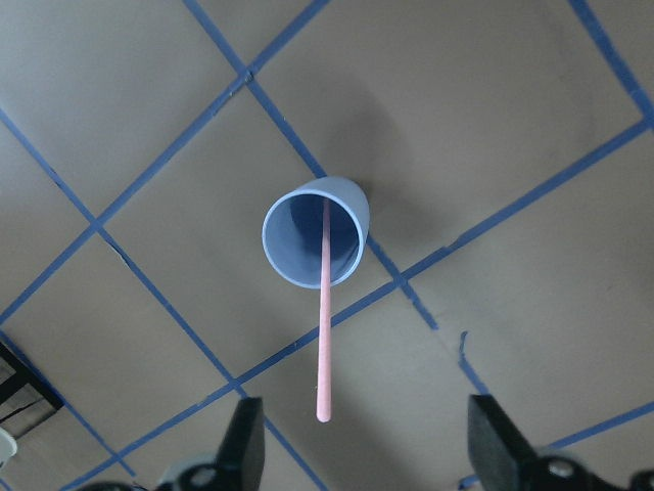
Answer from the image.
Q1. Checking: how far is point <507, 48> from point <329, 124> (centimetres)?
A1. 15.7

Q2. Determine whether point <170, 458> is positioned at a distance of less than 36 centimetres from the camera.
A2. no

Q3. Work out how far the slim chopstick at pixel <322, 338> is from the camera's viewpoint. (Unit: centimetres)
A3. 33.2

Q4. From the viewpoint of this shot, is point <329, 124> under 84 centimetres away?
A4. yes

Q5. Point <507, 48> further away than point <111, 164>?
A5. no

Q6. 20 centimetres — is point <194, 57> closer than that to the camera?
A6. no

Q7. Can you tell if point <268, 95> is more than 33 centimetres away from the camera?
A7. yes

